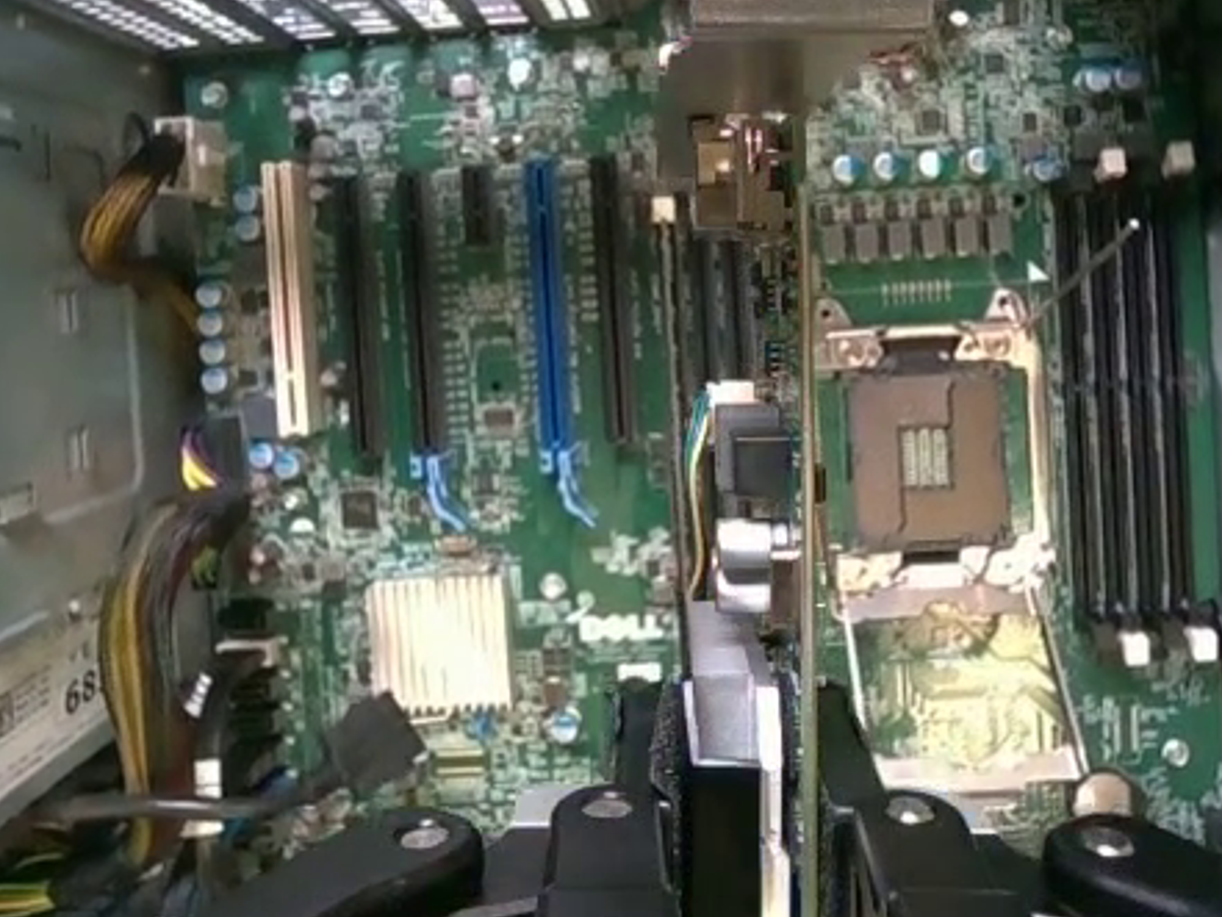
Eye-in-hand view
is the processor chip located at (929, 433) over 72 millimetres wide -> no
